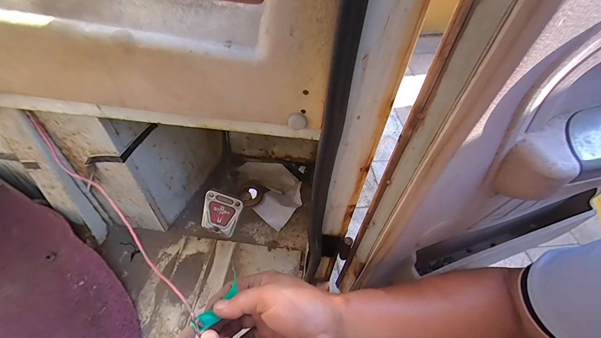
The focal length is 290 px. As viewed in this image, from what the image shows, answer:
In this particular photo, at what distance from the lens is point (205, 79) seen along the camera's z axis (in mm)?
264

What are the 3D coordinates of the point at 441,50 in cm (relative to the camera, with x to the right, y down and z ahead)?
(9.1, -7.6, 18.5)

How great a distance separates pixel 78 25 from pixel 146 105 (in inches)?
3.26

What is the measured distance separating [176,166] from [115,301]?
0.846ft

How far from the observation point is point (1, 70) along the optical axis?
28.3cm

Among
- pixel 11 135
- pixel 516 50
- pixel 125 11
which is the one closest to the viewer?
pixel 516 50

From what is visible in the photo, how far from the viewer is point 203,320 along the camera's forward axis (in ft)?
0.988

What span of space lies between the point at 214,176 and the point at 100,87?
425mm

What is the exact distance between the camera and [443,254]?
551 mm

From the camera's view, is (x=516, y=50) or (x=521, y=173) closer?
(x=516, y=50)

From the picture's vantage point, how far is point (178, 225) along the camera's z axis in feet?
2.019

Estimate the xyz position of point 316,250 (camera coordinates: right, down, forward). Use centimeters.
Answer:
(2.3, 12.0, 42.4)

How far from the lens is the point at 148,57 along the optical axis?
254 mm

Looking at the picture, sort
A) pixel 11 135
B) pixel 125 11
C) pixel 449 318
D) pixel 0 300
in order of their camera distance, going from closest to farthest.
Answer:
pixel 125 11, pixel 449 318, pixel 11 135, pixel 0 300

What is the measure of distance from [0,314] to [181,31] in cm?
61.1

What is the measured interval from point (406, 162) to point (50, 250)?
0.687m

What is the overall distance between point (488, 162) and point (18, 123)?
580 mm

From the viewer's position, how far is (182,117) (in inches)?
12.04

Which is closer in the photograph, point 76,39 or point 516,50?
point 516,50

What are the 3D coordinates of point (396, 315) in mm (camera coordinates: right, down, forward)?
(102, 156, 307)

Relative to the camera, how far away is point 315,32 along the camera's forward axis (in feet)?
0.745

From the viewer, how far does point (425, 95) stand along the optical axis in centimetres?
20.8

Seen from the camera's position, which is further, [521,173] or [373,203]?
[373,203]
